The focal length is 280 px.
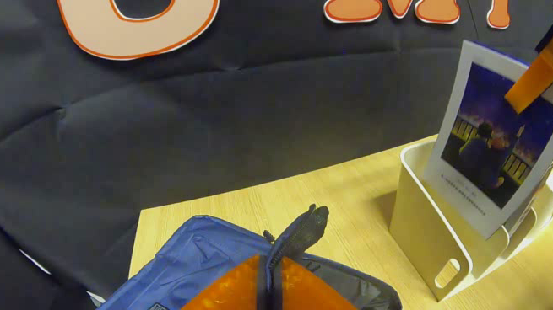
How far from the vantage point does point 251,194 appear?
0.62 meters

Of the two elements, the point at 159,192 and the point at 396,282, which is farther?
the point at 159,192

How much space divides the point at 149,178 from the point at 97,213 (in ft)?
0.59

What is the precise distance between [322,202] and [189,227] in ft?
0.97

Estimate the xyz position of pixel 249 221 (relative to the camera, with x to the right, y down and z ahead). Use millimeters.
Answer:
(-56, 162, 553)

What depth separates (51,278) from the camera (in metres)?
0.42

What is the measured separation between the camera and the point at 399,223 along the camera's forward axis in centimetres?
43.6

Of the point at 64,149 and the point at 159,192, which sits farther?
the point at 159,192

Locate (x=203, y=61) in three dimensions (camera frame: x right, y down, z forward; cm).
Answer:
(-12.3, -17.9, 41.9)

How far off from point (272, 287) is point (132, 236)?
0.66 meters

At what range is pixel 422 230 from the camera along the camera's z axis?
1.184 feet

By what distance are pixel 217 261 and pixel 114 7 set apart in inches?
18.77

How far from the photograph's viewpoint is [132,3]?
0.32 meters

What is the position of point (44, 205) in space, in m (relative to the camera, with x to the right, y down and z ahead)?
(-0.523, 0.140, 0.435)

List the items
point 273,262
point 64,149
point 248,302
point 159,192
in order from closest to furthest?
point 248,302, point 273,262, point 64,149, point 159,192

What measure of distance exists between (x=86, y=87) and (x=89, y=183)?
256 mm

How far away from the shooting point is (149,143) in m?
0.50

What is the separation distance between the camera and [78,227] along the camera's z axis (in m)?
0.51

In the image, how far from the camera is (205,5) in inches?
13.71

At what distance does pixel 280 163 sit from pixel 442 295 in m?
0.46

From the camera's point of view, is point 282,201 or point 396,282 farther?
point 282,201

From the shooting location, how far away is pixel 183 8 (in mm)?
344

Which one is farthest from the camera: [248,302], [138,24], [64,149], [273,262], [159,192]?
[159,192]
